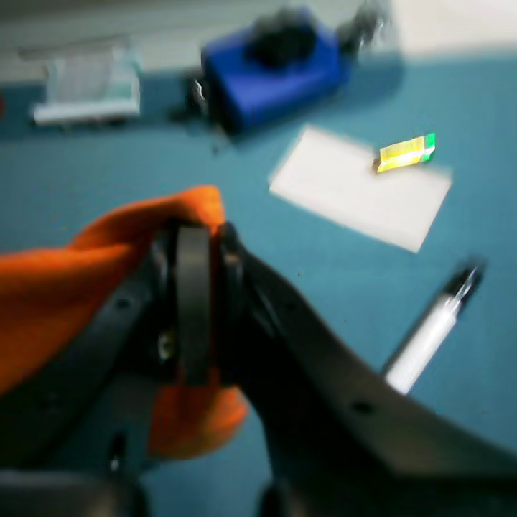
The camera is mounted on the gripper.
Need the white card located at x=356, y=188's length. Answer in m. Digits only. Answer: 0.139
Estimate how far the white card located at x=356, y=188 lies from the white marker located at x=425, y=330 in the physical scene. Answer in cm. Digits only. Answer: 13.3
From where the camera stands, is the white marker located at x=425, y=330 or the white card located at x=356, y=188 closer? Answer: white marker
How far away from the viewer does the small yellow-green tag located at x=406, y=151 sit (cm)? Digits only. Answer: 34.9
